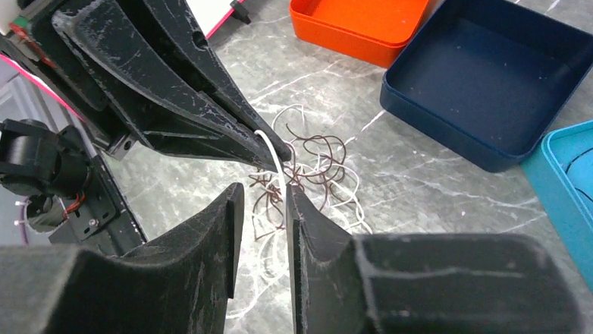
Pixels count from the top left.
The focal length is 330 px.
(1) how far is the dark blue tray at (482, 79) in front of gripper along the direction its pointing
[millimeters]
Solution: ~278 mm.
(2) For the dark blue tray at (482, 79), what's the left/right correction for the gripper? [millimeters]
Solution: 283 mm right.
